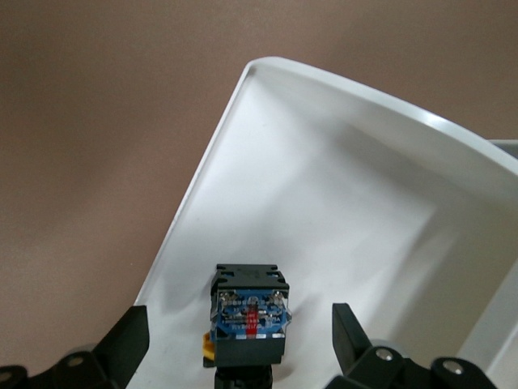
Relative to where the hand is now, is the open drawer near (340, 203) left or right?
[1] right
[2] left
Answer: 1
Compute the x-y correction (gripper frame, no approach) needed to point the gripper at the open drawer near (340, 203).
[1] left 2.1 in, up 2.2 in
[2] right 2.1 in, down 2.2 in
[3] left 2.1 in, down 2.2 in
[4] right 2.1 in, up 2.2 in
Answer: 4
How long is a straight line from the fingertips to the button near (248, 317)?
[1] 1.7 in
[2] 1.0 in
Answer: 2
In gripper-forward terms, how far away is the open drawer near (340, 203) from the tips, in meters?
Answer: 0.010 m
